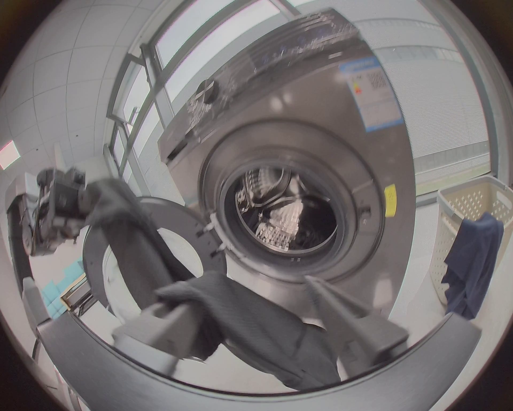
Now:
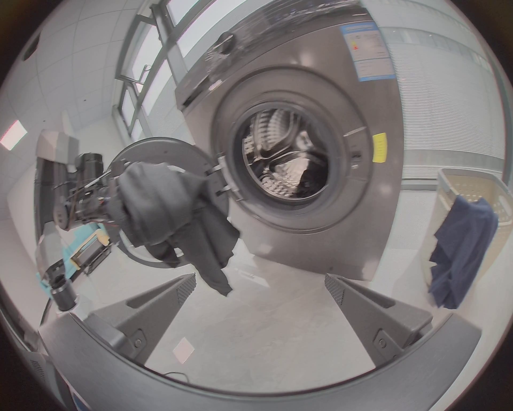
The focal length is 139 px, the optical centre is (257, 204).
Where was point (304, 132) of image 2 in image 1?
[297, 177]
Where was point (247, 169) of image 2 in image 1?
[242, 224]
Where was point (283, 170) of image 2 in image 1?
[278, 215]
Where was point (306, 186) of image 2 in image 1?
[308, 235]
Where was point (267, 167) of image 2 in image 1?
[261, 213]
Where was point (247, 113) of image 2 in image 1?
[237, 171]
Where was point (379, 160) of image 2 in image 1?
[390, 213]
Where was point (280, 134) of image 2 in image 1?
[272, 181]
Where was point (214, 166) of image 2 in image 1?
[206, 225]
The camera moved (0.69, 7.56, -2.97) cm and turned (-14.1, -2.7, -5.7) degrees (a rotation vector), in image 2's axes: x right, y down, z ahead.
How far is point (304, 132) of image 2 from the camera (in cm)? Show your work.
Same point in image 1: (297, 177)
Lens distortion: too large to triangulate
Estimated depth ≈ 49.9 cm
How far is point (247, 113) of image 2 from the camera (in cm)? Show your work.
Same point in image 1: (237, 171)
Lens distortion: too large to triangulate
Estimated depth ≈ 29.7 cm
